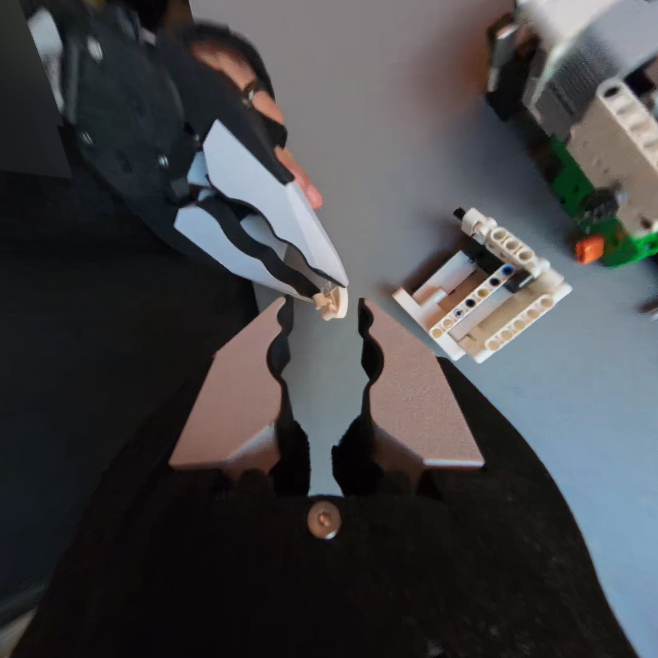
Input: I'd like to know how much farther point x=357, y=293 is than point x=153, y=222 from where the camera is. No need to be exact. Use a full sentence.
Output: The depth gap between point x=153, y=222 and the farther point x=357, y=293 is 4 cm.
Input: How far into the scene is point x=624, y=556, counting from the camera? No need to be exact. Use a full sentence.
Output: Looking through the camera, point x=624, y=556 is about 14 cm away.
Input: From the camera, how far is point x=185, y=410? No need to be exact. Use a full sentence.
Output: Along the camera's viewing axis, point x=185, y=410 is 8 cm out.
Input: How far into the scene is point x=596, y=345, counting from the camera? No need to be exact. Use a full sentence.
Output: From where the picture was taken, point x=596, y=345 is about 15 cm away.
